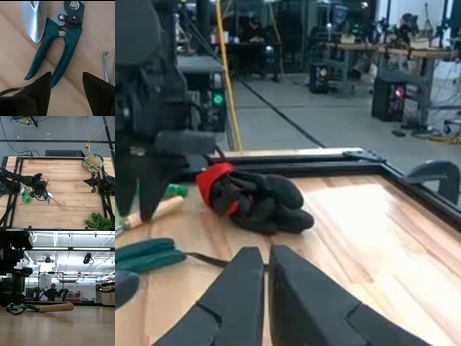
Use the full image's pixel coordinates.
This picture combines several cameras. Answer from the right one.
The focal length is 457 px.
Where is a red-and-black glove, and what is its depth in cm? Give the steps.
Location: (255, 199)
Opposite edges: (248, 229), (261, 175)
Size in pixels = √((261 - 248)² + (229 - 175)²) = 56 px
Physical size ≈ 7.3 cm
Distance = focal length × physical size / size in pixels = 457 × 7.3 / 56 = 59.6 cm
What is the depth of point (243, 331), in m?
0.065
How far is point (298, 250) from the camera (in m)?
0.530
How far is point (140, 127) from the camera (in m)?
0.470
